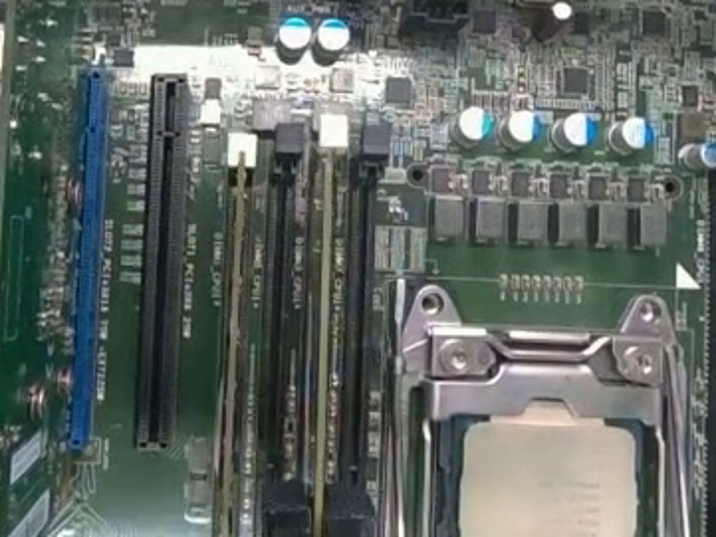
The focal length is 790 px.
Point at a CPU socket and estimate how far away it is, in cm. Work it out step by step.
Location: (546, 492)
Opposite edges: (402, 446), (689, 461)
Size in pixels = √((689 − 402)² + (461 − 446)²) = 287 px
Actual size ≈ 7.2 cm
Distance from the camera = focal length × actual size / size in pixels = 790 × 7.2 / 287 = 19.8 cm
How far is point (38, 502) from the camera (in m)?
0.16
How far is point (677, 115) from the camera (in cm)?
20.2
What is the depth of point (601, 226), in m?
0.19
